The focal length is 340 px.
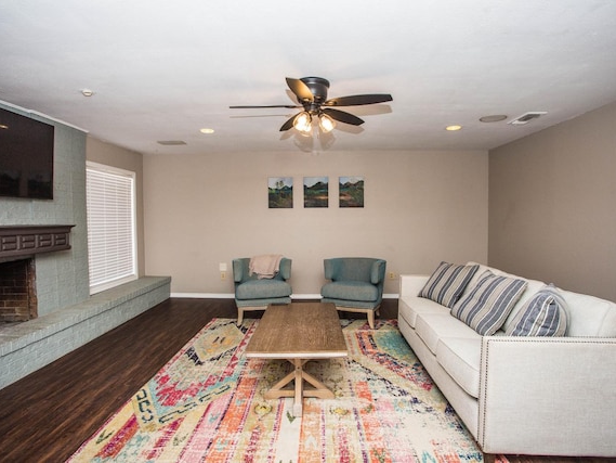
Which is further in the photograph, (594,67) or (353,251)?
(353,251)

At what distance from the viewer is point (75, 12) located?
5.68 ft

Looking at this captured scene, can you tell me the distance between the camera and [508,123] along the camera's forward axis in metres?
3.83

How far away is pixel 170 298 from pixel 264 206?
2.18 meters

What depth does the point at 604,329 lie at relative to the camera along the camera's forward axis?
1921 millimetres

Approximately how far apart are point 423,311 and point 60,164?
13.6 ft

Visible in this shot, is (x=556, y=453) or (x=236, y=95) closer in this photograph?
(x=556, y=453)

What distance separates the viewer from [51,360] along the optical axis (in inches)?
124

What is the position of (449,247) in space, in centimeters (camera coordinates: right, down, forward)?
(231, 27, 553)

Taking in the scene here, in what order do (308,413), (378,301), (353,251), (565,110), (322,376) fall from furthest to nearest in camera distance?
(353,251) > (378,301) > (565,110) > (322,376) > (308,413)

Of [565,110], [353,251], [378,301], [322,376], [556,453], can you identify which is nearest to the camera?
[556,453]

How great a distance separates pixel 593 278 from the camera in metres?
3.38

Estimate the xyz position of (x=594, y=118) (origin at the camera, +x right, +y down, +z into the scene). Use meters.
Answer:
(2.83, -1.11, 3.34)

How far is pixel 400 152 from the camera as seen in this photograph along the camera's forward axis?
546 cm

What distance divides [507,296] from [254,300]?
2809 mm

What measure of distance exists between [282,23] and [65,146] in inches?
128

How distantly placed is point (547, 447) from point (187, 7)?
9.93 feet

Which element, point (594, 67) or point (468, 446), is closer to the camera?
point (468, 446)

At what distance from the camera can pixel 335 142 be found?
484 centimetres

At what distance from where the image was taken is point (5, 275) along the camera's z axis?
11.0 ft

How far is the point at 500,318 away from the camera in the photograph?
2.52 metres

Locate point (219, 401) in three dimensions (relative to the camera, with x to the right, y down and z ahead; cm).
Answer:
(-65, 125, 248)

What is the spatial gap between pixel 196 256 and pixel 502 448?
486 centimetres
